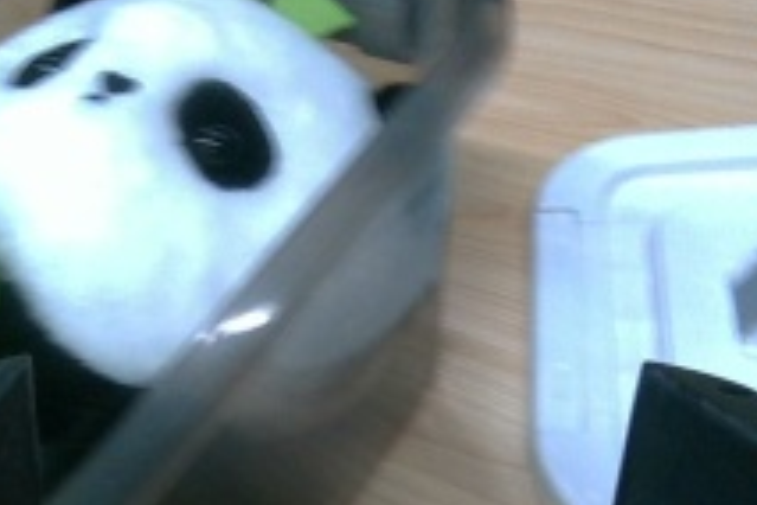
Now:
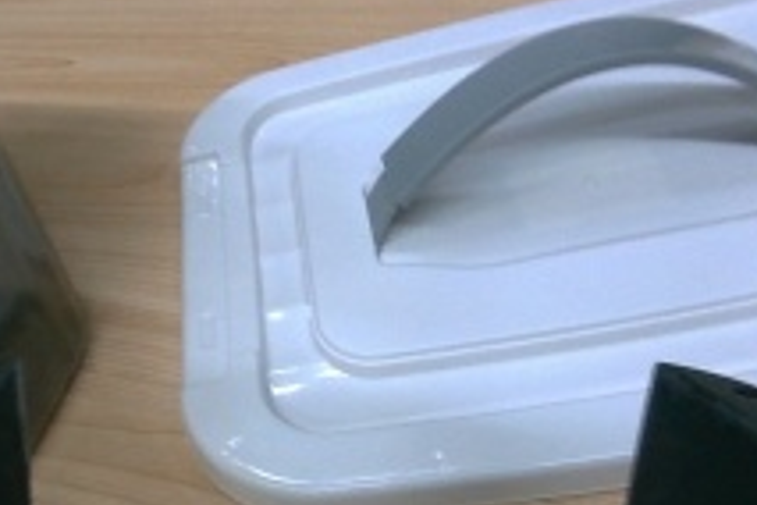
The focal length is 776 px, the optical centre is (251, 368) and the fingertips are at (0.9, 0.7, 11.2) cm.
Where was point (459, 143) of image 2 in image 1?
out of view
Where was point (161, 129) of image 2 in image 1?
[510, 170]
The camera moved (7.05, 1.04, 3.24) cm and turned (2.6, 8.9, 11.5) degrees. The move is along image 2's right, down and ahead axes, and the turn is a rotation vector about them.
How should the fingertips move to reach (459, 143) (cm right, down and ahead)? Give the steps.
Match in image 1: out of view, so can't triangulate
Depth by eye ≈ 19.6 cm
Right of the camera = (x - centre x) * depth / focal length = (459 - 251) * 19.6 / 776 = 5.3 cm
Down from the camera = (y - centre y) * depth / focal length = (143 - 368) * 19.6 / 776 = -5.7 cm
Offset = (right, down, depth) - fingertips = (5.3, -5.7, 19.6) - (0.9, 0.7, 11.2) = (4.4, -6.4, 8.4) cm
Between the fingers? no
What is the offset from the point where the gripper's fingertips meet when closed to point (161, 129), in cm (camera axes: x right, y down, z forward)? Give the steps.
Match in image 1: (510, 170)
Lens distortion: small
With the camera's turn undone = (510, 170) rotated by (-2.6, -8.9, -11.5) degrees = (342, 179)
Disparity in x = 342 - 161 = 181 px
Pixels from centre = 342 - 251 = 91 px
Depth = (focal length * move right - pixels from centre * move ahead) / disparity = (776 * 7.05 - 91 * 3.24) / 181 = (5470.8 - 294.84) / 181 = 5175.96 / 181 = 28.6 cm
Right of the camera = (x - centre x) * depth / focal length = (161 - 251) * 28.6 / 776 = -3.3 cm
Down from the camera = (y - centre y) * depth / focal length = (129 - 368) * 28.6 / 776 = -8.8 cm
Offset = (right, down, depth) - fingertips = (-3.3, -8.8, 28.6) - (0.9, 0.7, 11.2) = (-4.2, -9.5, 17.4) cm
Between the fingers? no
